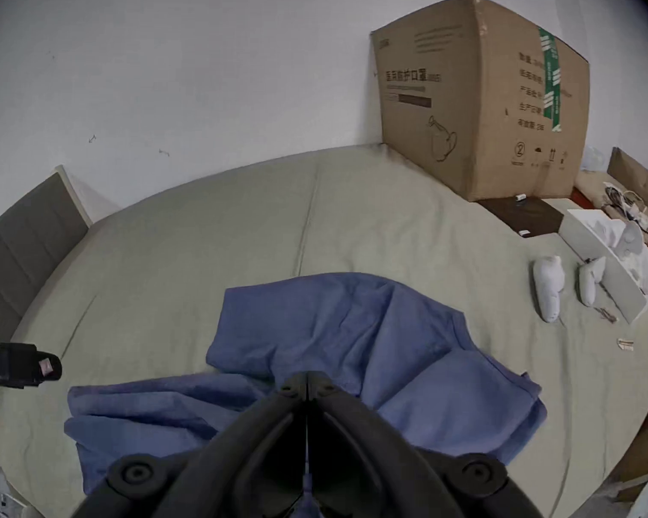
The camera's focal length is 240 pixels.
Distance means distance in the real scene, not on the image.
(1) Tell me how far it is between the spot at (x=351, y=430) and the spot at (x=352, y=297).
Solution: The distance is about 25.8 cm.
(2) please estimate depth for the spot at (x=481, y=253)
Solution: Roughly 36.4 cm from the viewpoint.
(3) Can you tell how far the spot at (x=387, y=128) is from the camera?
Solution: 88.8 cm.
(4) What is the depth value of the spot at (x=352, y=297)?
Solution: That's 31.8 cm.
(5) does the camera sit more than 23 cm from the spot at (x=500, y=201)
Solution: Yes.
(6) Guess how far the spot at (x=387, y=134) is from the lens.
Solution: Roughly 89.6 cm.
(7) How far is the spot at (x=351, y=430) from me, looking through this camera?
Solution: Somewhere near 6.1 cm.
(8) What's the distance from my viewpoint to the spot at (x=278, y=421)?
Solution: Its depth is about 6.7 cm.
